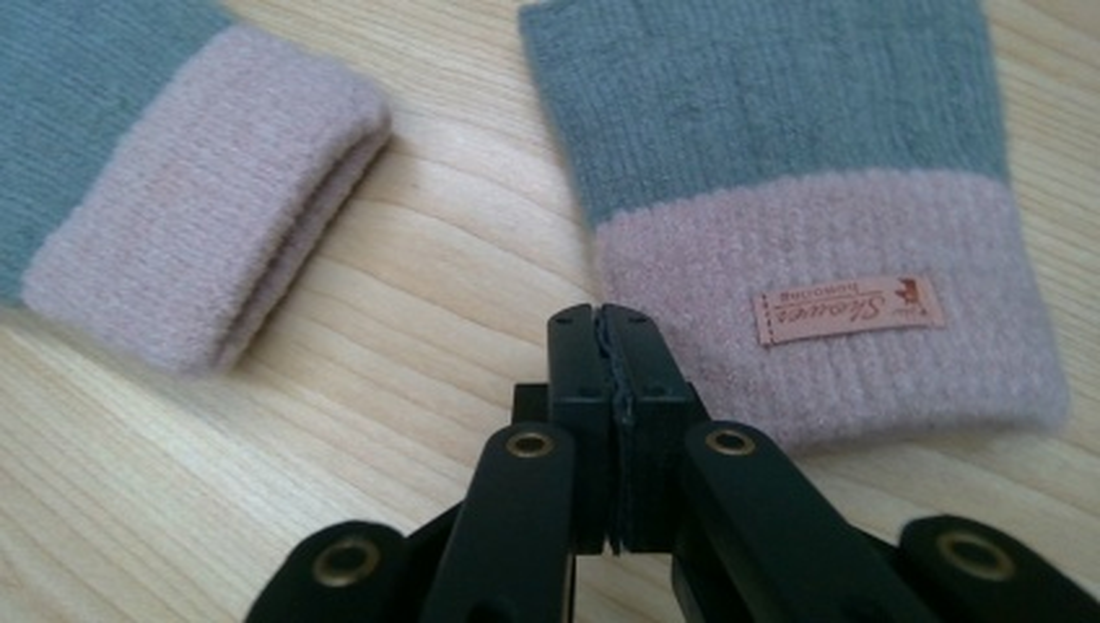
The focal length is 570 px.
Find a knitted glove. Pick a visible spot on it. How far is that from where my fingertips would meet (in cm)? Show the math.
Where the fingertips would meet: pixel (593, 344), depth: about 11.2 cm
Knitted glove: pixel (782, 133), depth: about 13.0 cm
Ahead = object depth - fingertip depth = 13.0 - 11.2 = 1.8 cm
Right of the fingertips: about 4.5 cm
Down from the fingertips: about -4.8 cm
Distance = sqrt(ahead^2 + right^2 + down^2) = sqrt(1.8^2 + 4.5^2 + (-4.8)^2) = 6.8 cm
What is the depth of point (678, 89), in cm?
13.6
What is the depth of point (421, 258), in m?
0.14
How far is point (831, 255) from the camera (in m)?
0.12
